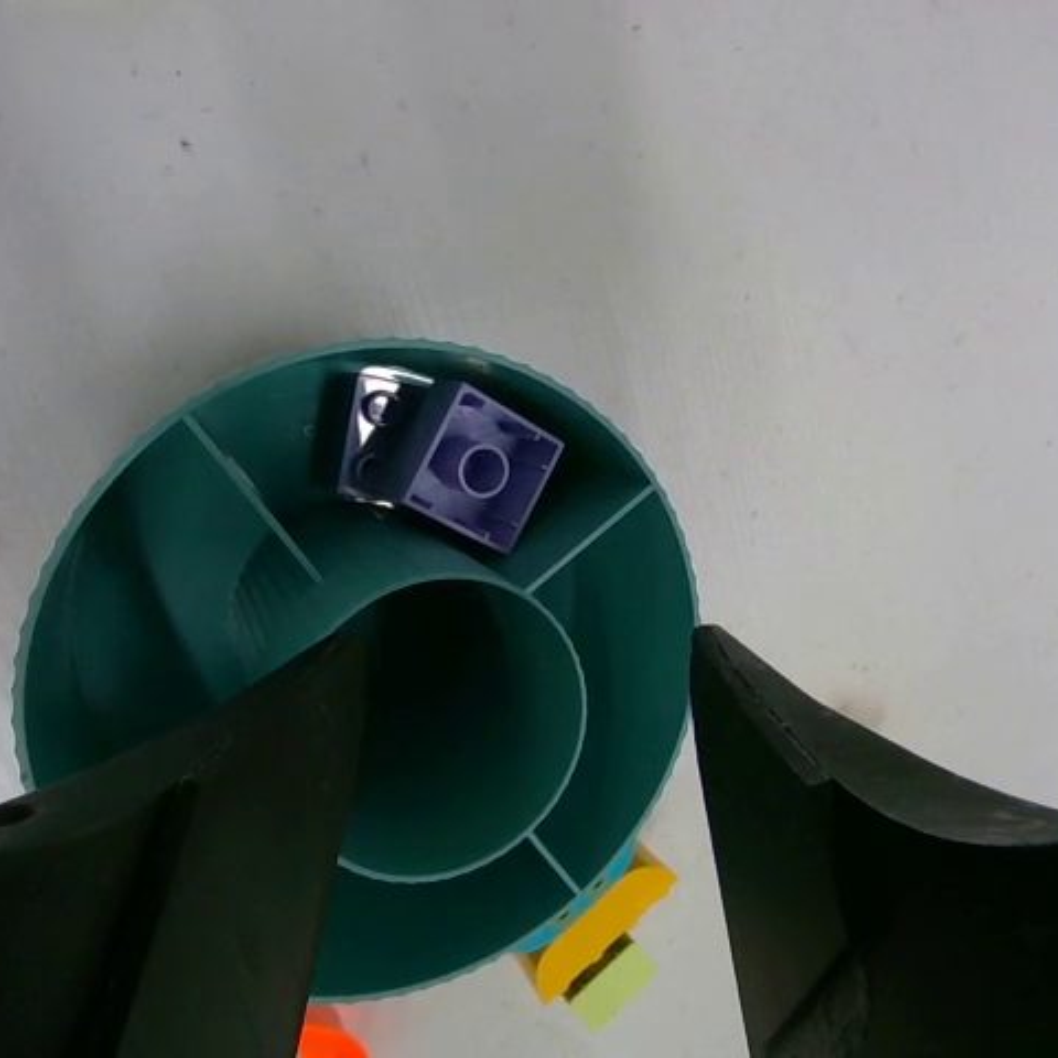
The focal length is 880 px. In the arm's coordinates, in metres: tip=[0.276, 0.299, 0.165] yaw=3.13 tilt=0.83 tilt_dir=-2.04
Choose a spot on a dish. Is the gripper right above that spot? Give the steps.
Dish: pixel (146, 598)
Spot straight below the gripper: (348, 539)
Error right in the picture ≈ -0.059 m
Error up in the picture ≈ -0.007 m
Picture right, in the arm's axes = (cos(yaw), sin(yaw)) = (cos(3.13), sin(3.13)) = (-1.000, 0.012)
Picture up, in the arm's axes = (-sin(yaw), cos(yaw)) = (-0.012, -1.000)
Move = error right · picture right + error up · picture up = -0.059 · (-1.000, 0.012) + (-0.007) · (-0.012, -1.000) = (0.059, 0.006) m
Target = tip + move = (0.276, 0.299) + (0.059, 0.006) = (0.335, 0.305) m
Length of the move = √(0.059² + 0.006²) = 0.059 m
Lined up (within 0.02 m)? 0.059 ≥ 0.02, so no
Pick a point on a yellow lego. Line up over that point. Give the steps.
Yellow lego: pixel (609, 929)
Spot straight below the gripper: (348, 539)
Error right in the picture ≈ 0.079 m
Error up in the picture ≈ -0.140 m
Picture right, in the arm's axes = (cos(yaw), sin(yaw)) = (cos(3.13), sin(3.13)) = (-1.000, 0.012)
Picture up, in the arm's axes = (-sin(yaw), cos(yaw)) = (-0.012, -1.000)
Move = error right · picture right + error up · picture up = 0.079 · (-1.000, 0.012) + (-0.140) · (-0.012, -1.000) = (-0.077, 0.141) m
Target = tip + move = (0.276, 0.299) + (-0.077, 0.141) = (0.199, 0.440) m
Length of the move = √((-0.077)² + 0.141²) = 0.161 m
Lined up to begin with (within 0.02 m)? 0.161 ≥ 0.02, so no
